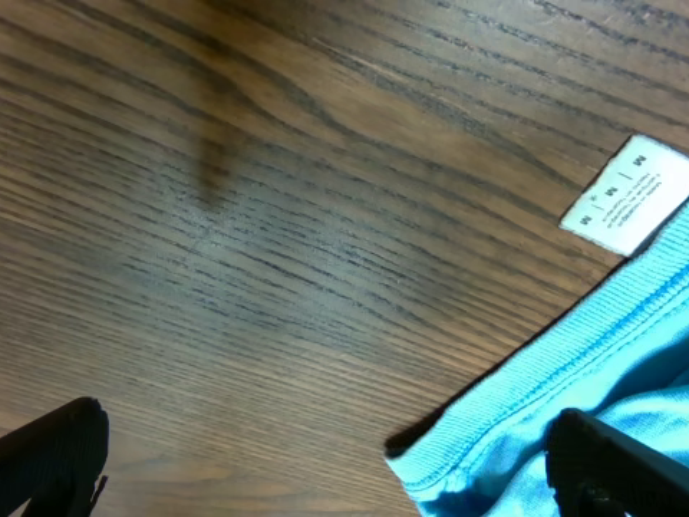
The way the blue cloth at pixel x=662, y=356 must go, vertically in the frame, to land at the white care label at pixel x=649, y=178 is up.
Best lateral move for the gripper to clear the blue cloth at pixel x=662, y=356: left.
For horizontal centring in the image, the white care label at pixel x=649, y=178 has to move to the left.
